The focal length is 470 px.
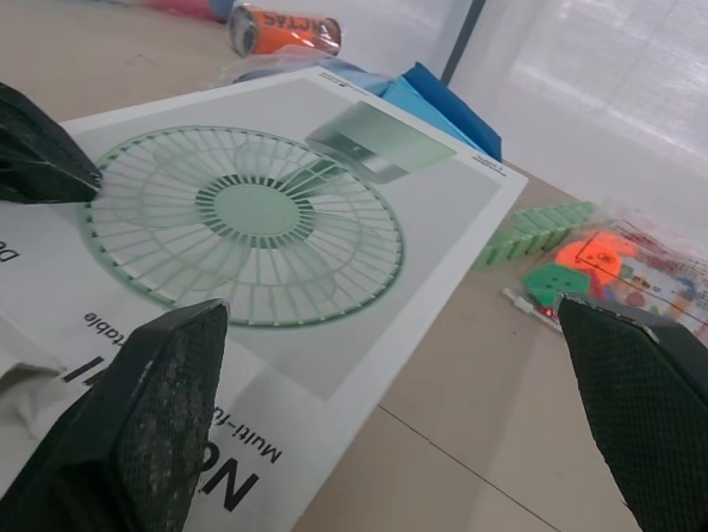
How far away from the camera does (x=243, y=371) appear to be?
0.384 ft

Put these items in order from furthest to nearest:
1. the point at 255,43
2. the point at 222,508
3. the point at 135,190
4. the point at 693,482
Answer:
the point at 255,43
the point at 135,190
the point at 222,508
the point at 693,482

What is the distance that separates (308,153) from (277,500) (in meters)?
0.15

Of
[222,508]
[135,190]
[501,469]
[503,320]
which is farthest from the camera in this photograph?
[503,320]

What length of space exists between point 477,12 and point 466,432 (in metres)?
0.51

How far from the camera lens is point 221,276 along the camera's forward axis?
0.14 metres

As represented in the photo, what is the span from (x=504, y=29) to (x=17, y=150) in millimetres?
566

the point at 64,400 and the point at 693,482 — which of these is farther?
the point at 64,400

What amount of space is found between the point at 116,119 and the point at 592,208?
0.38 m

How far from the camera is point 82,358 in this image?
0.11 metres

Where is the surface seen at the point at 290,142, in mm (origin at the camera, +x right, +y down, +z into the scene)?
(-29, -56, 212)

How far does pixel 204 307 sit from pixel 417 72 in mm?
341

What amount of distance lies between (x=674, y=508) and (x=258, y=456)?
0.250 feet

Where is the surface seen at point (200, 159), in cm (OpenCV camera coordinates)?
(-6.0, -4.2, 18.3)

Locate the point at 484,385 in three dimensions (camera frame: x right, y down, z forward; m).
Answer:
(0.068, 0.063, 0.245)

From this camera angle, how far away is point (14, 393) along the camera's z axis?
0.318ft

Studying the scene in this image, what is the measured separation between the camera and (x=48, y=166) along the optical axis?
13.6cm

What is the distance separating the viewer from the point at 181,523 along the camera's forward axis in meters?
0.08

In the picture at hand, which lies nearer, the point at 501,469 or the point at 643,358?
the point at 643,358

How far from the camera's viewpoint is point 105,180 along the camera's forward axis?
0.16m

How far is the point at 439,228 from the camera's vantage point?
0.635 feet

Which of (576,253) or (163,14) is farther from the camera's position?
(163,14)

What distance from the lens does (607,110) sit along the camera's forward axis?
1.784ft
